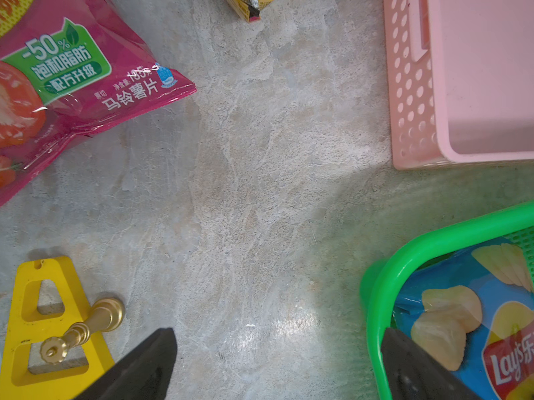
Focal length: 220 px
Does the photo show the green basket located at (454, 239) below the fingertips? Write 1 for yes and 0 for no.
0

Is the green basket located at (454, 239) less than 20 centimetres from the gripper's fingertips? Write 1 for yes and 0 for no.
1

